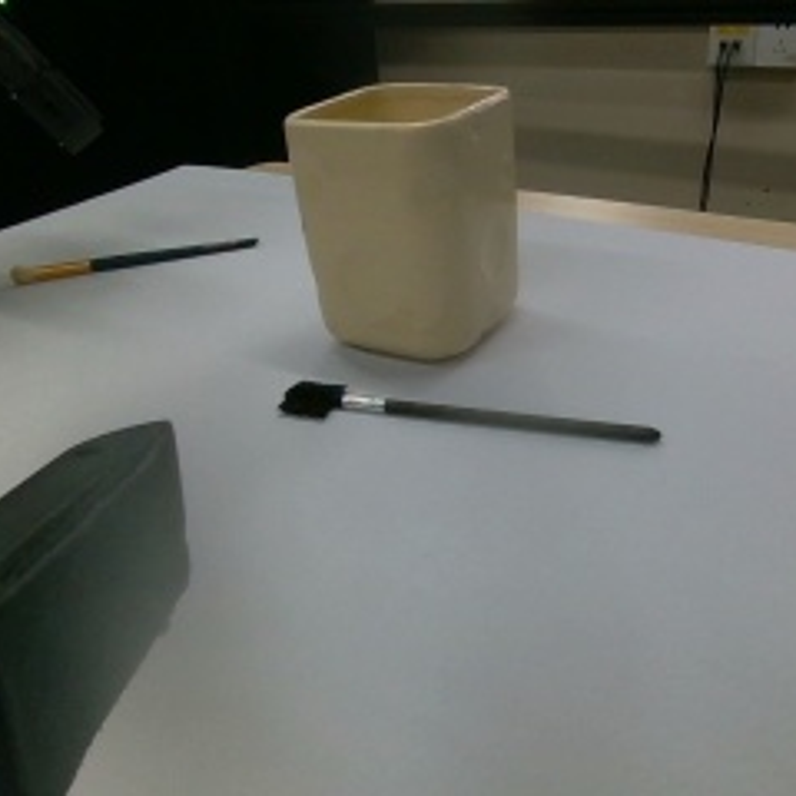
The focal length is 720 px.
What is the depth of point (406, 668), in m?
0.20
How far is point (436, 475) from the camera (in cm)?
27.2
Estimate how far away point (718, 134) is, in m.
1.44
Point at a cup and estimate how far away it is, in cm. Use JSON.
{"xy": [409, 217], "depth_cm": 29.5}
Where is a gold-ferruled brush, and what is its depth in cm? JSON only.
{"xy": [131, 263], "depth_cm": 47.8}
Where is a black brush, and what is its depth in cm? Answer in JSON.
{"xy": [479, 412], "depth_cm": 29.9}
